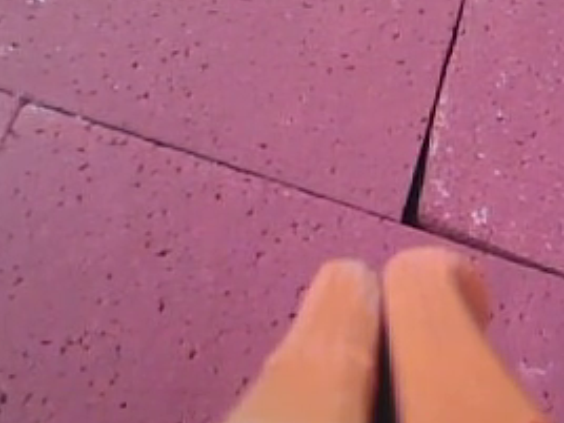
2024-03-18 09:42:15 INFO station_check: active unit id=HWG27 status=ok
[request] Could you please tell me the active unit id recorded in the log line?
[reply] The active unit id recorded in the log line is HWG27.
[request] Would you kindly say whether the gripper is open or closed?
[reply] The gripper looks closed, or very nearly so, as its two orange fingers are side by side with almost no gap between the tips.
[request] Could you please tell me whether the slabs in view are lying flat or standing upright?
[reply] The slabs appear to be lying flat, side by side.
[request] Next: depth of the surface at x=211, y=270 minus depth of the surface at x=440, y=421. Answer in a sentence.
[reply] From the viewpoint, the surface at x=211, y=270 is farther than the surface at x=440, y=421 by approximately 20.1 cm.
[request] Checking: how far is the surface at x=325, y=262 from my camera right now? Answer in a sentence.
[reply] From the look of it, the surface at x=325, y=262 is 28.9 cm from the camera.
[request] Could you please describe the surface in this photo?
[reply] It is a reddish-pink, speckled surface of flat slabs or pavers fitted together with thin gaps between them.
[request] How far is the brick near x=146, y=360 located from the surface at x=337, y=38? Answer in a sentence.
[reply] The brick near x=146, y=360 and the surface at x=337, y=38 are 10.7 cm apart.
